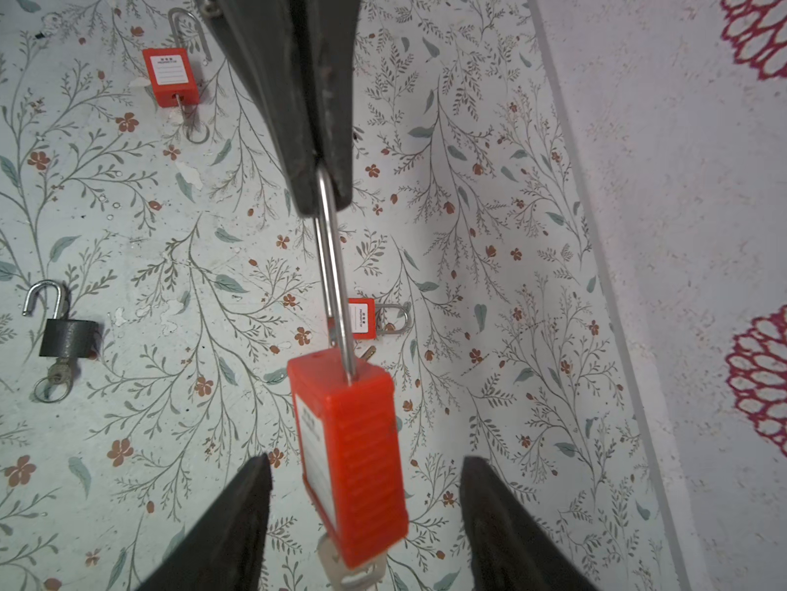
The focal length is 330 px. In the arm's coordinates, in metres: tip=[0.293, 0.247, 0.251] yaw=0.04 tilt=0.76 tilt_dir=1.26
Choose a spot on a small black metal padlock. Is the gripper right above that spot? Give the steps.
Small black metal padlock: at (67, 335)
Where the gripper would land: (363, 475)
Gap right in the picture: about -0.172 m
Gap up in the picture: about 0.055 m
Picture right, in the arm's axes = (cos(yaw), sin(yaw)) = (cos(0.04), sin(0.04)) = (0.999, 0.040)
Picture up, in the arm's axes = (-sin(yaw), cos(yaw)) = (-0.040, 0.999)
Move = gap right * picture right + gap up * picture up = -0.172 * (0.999, 0.040) + 0.055 * (-0.040, 0.999) = (-0.174, 0.048) m
New position = tip + move = (0.293, 0.247) + (-0.174, 0.048) = (0.119, 0.295) m
Length of the move = sqrt((-0.174)^2 + 0.048^2) = 0.180 m
Lined up (within 0.02 m)? 0.180 >= 0.02, so no
